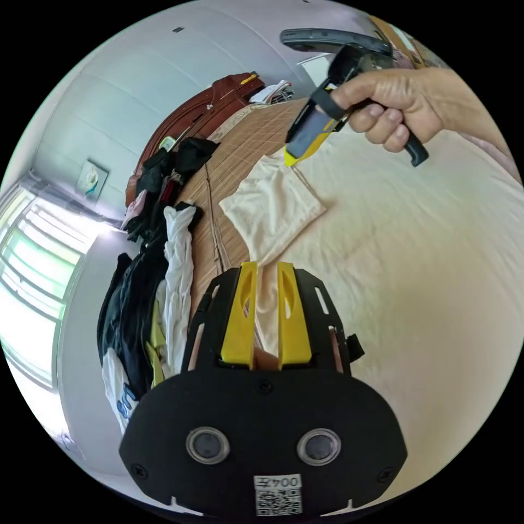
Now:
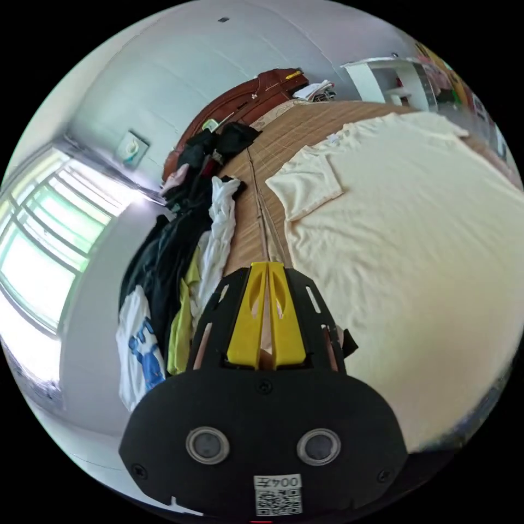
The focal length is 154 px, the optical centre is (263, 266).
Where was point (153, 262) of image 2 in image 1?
[118, 318]
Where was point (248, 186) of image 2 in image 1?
[205, 214]
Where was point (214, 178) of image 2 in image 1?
[166, 209]
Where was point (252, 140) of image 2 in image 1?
[210, 154]
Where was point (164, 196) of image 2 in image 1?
[125, 228]
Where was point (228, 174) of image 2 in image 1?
[184, 199]
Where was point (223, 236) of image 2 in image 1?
[180, 287]
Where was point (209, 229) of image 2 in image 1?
[164, 279]
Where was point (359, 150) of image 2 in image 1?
[331, 154]
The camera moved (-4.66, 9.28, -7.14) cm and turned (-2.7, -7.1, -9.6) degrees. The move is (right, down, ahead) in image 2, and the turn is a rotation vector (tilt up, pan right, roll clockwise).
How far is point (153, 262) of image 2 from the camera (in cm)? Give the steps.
In image 1: (118, 318)
Lens distortion: too large to triangulate
Estimated depth ≈ 52.2 cm
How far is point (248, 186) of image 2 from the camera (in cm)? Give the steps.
In image 1: (205, 214)
Lens distortion: too large to triangulate
Estimated depth ≈ 58.8 cm
